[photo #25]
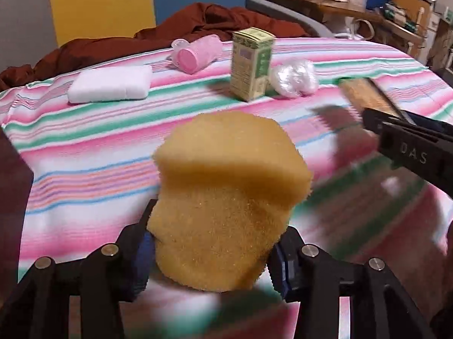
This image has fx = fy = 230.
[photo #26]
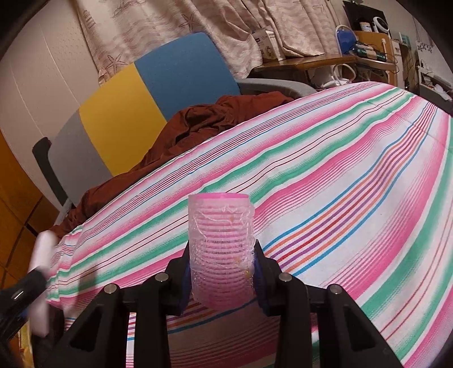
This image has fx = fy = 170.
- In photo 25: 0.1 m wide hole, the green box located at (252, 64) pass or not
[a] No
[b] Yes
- b
